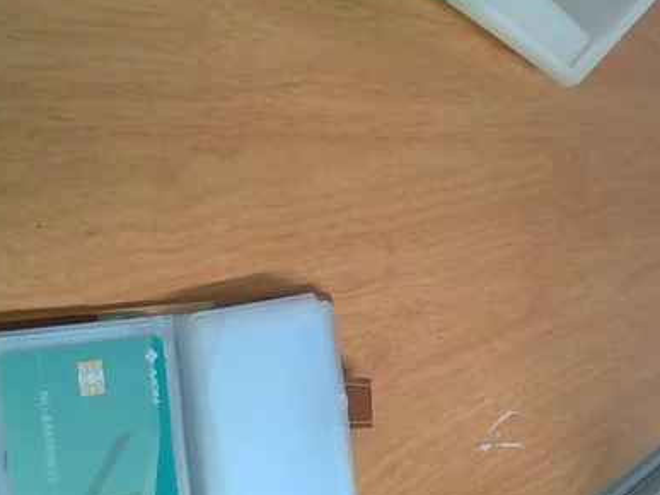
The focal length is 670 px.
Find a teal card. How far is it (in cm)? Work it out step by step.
Position in the image: (86, 408)
Opposite edges: (9, 494), (176, 476)
Span in pixels = √((176 - 9)² + (494 - 476)²) = 168 px
Physical span ≈ 5.2 cm
Distance = focal length × physical span / span in pixels = 670 × 5.2 / 168 = 20.7 cm
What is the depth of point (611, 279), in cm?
49.0
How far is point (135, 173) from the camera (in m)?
0.228
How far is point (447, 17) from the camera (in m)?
0.352
